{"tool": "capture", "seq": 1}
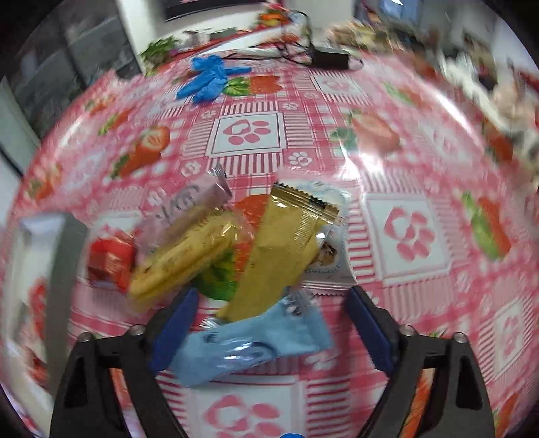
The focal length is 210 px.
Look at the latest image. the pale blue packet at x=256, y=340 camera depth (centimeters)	8.3
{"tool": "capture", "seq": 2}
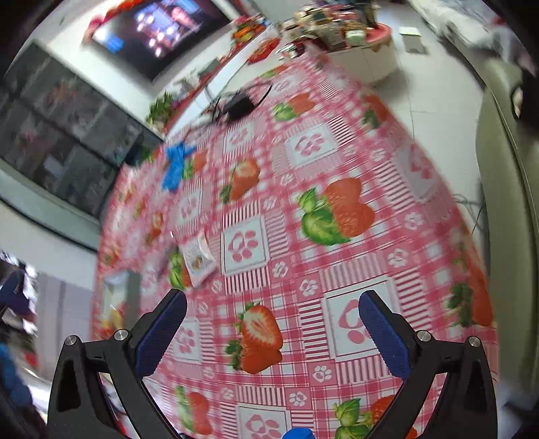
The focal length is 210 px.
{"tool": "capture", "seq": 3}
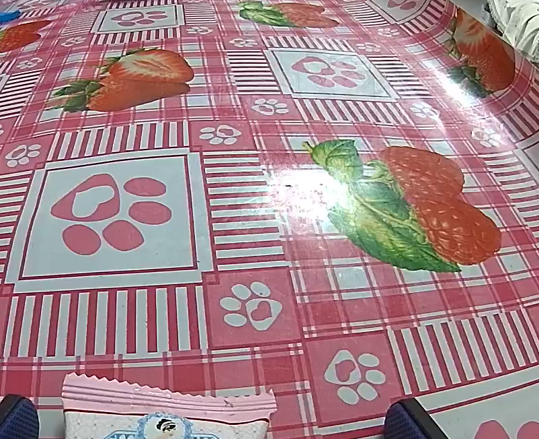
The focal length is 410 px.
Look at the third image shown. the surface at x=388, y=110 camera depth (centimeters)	22.7
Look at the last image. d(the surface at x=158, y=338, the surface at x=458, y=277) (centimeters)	11.2
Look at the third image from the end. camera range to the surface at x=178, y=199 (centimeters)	13.5
